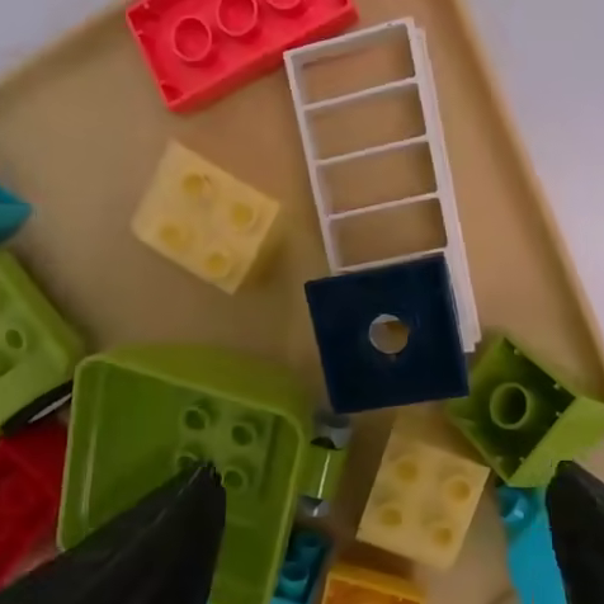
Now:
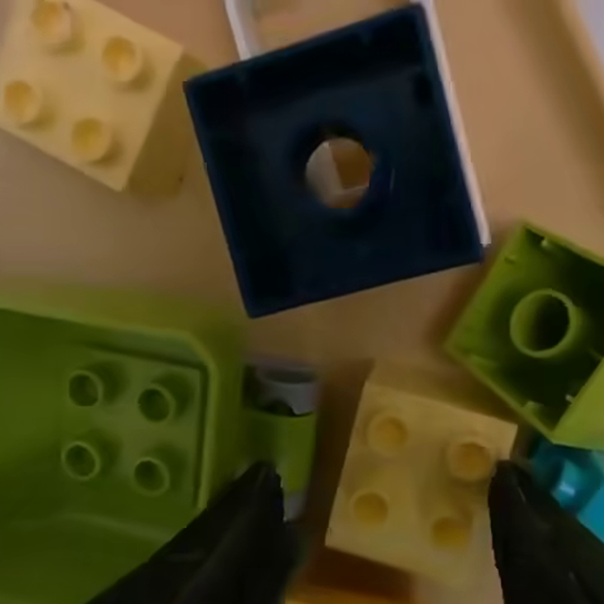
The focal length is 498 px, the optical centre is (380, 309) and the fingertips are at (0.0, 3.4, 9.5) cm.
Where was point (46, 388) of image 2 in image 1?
[167, 416]
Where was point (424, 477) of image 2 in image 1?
[426, 500]
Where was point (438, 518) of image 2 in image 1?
[434, 526]
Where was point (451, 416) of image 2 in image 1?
[446, 462]
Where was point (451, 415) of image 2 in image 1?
[446, 461]
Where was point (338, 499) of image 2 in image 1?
[367, 509]
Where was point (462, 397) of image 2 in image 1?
[454, 448]
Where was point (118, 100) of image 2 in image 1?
[236, 241]
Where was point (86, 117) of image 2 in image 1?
[214, 249]
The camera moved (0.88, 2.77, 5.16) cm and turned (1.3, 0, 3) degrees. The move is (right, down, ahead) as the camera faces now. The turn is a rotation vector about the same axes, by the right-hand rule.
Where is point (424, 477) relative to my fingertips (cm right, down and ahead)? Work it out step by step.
Same point in image 1: (426, 500)
Lens distortion: small
Without the rotation = (426, 500) rotated by (-1.3, 0, -3) degrees = (437, 510)
Disparity in y = 510 - 477 = 33 px
Pixels from centre = 510 - 309 = 201 px
Depth = (focal length * move down - pixels from centre * move ahead) / disparity = (498 * 2.77 - 201 * 5.16) / 33 = (1379.46 - 1037.16) / 33 = 342.3 / 33 = 10.4 cm
Right of the camera = (x - centre x) * depth / focal length = (424 - 380) * 10.4 / 498 = 0.9 cm
Down from the camera = (y - centre y) * depth / focal length = (477 - 309) * 10.4 / 498 = 3.5 cm
Offset = (right, down, depth) - fingertips = (0.9, 3.5, 10.4) - (0.0, 3.4, 9.5) = (0.9, 0.1, 0.9) cm
Would closing now pinch that exact spot? maybe
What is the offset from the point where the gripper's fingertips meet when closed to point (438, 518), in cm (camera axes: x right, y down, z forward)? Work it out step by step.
Same point in image 1: (434, 526)
Lens distortion: small, but the parallax is too slight for a reliable depth
Depth: about 10.3 cm
Right of the camera = (x - centre x) * depth / focal length = (438 - 380) * 10.3 / 498 = 1.2 cm
Down from the camera = (y - centre y) * depth / focal length = (518 - 309) * 10.3 / 498 = 4.3 cm
Offset = (right, down, depth) - fingertips = (1.2, 4.3, 10.3) - (0.0, 3.4, 9.5) = (1.2, 0.9, 0.8) cm
Would closing now pinch that exact spot? maybe
